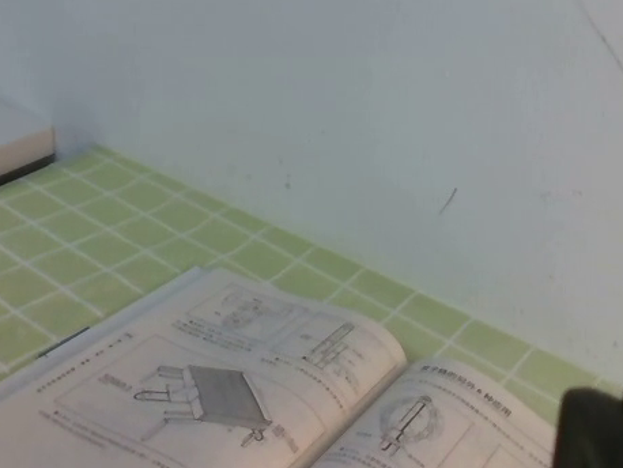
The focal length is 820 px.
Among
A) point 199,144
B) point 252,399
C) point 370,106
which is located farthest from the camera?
point 199,144

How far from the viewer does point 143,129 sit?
2.436 ft

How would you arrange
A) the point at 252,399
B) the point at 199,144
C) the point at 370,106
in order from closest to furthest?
1. the point at 252,399
2. the point at 370,106
3. the point at 199,144

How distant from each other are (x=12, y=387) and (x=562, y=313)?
0.354 metres

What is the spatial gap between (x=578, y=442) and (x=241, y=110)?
573 mm

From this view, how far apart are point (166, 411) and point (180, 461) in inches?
1.78

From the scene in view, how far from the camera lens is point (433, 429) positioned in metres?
0.460

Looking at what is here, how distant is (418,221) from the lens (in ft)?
1.945

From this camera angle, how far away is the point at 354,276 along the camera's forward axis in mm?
630

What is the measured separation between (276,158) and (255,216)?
6.3 cm

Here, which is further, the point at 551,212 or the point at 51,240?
the point at 51,240

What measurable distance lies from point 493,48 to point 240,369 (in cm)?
24.9

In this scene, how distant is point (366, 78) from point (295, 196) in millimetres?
128

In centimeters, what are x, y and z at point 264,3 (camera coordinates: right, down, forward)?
(-3.4, -16.7, 59.5)

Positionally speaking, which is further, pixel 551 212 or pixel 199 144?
pixel 199 144

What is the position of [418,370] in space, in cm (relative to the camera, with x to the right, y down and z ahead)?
(6.7, 8.6, 51.9)

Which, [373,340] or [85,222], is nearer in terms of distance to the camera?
[373,340]

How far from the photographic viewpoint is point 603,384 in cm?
55.6

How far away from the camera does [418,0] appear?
520mm

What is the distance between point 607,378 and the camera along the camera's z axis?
0.560 metres

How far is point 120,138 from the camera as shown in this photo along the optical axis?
2.523ft

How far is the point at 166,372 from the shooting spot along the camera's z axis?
1.650 ft

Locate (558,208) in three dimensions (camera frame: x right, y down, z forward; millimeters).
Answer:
(156, -16, 526)
